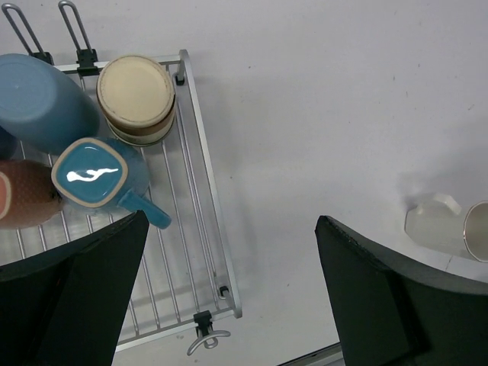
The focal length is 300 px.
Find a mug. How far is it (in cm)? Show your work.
Location: (31, 200)
Endpoints: (31, 161), (31, 226)
Span in the image = 226 - 161 = 65 px
Physical span ≈ 5.9 cm
Depth = focal length · physical span / span in the image = 300 · 5.9 / 65 = 27.2 cm
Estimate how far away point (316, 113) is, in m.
0.46
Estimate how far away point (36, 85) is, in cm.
22.2
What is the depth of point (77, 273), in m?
0.09
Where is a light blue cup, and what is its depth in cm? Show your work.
Location: (46, 110)
Endpoints: (22, 140), (60, 72)
Span in the image = √((60 - 22)² + (140 - 72)²) = 78 px
Physical span ≈ 6.4 cm
Depth = focal length · physical span / span in the image = 300 · 6.4 / 78 = 24.6 cm
